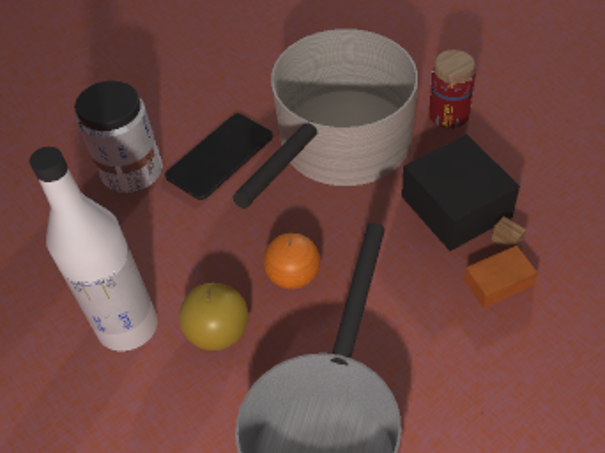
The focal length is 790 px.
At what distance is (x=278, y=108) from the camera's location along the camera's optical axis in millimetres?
1088

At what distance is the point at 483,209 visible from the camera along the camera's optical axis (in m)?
1.011

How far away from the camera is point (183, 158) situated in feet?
3.825

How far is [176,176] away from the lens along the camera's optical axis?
1145mm

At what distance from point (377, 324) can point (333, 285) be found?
0.082m

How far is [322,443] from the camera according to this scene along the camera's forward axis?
884 millimetres

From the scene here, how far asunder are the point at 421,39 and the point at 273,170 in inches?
18.59

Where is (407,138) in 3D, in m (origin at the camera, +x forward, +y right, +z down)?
(1.120, 0.149, -0.123)

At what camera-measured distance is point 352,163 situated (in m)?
1.087

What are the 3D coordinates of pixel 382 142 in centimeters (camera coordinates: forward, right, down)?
(107.0, 10.9, -11.3)

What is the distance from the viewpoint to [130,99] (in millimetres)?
1061

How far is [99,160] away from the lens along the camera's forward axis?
1093mm

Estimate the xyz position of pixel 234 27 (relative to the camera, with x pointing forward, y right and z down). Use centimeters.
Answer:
(135.5, -11.1, -32.9)

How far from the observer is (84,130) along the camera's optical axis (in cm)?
105.9

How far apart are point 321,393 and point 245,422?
0.118 metres
